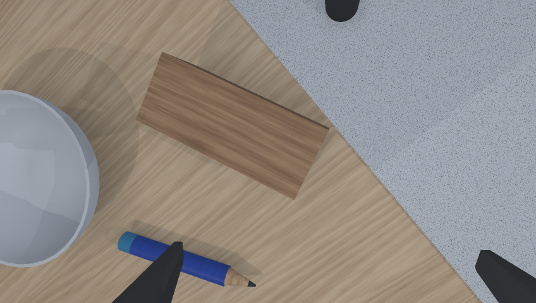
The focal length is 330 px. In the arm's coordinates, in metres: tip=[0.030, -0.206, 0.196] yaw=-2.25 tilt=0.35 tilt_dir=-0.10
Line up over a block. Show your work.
Block: pixel (231, 125)
Spot straight below the gripper: (331, 175)
Gap right in the image ≈ -0.072 m
Gap up in the image ≈ 0.041 m
Image right, in the arm's axes = (cos(yaw), sin(yaw)) = (cos(-2.25), sin(-2.25)) = (-0.628, -0.778)
Image up, in the arm's axes = (-sin(yaw), cos(yaw)) = (0.778, -0.628)
Move = gap right * image right + gap up * image up = -0.072 * (-0.628, -0.778) + 0.041 * (0.778, -0.628) = (0.077, 0.030) m
Target = tip + move = (0.030, -0.206) + (0.077, 0.030) = (0.107, -0.176) m
Distance to move = sqrt(0.077^2 + 0.030^2) = 0.083 m
Already lined up (within 0.02 m)? 0.083 >= 0.02, so no
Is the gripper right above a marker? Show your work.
Marker: pixel (190, 261)
Spot straight below the gripper: (331, 175)
Gap right in the image ≈ -0.122 m
Gap up in the image ≈ -0.086 m
Image right, in the arm's axes = (cos(yaw), sin(yaw)) = (cos(-2.25), sin(-2.25)) = (-0.628, -0.778)
Image up, in the arm's axes = (-sin(yaw), cos(yaw)) = (0.778, -0.628)
Move = gap right * image right + gap up * image up = -0.122 * (-0.628, -0.778) + (-0.086) * (0.778, -0.628) = (0.010, 0.149) m
Target = tip + move = (0.030, -0.206) + (0.010, 0.149) = (0.040, -0.057) m
Distance to move = sqrt(0.010^2 + 0.149^2) = 0.149 m
Lined up (within 0.02 m)? 0.149 >= 0.02, so no
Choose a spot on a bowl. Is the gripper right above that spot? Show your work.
Bowl: pixel (42, 180)
Spot straight below the gripper: (331, 175)
Gap right in the image ≈ -0.291 m
Gap up in the image ≈ -0.025 m
Image right, in the arm's axes = (cos(yaw), sin(yaw)) = (cos(-2.25), sin(-2.25)) = (-0.628, -0.778)
Image up, in the arm's axes = (-sin(yaw), cos(yaw)) = (0.778, -0.628)
Move = gap right * image right + gap up * image up = -0.291 * (-0.628, -0.778) + (-0.025) * (0.778, -0.628) = (0.163, 0.242) m
Target = tip + move = (0.030, -0.206) + (0.163, 0.242) = (0.193, 0.036) m
Distance to move = sqrt(0.163^2 + 0.242^2) = 0.292 m
Lined up (within 0.02 m)? 0.292 >= 0.02, so no
